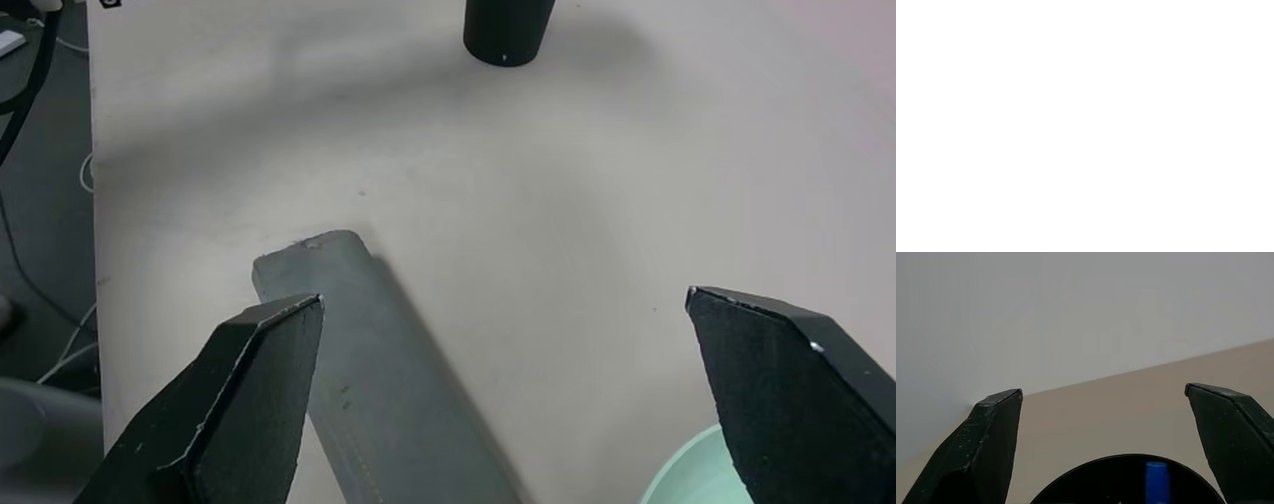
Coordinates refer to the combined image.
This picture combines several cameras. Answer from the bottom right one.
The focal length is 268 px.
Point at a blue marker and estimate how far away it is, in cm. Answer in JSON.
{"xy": [1156, 482], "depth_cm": 20.5}
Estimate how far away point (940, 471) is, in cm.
5.8
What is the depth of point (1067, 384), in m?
0.621
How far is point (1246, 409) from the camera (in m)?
0.071
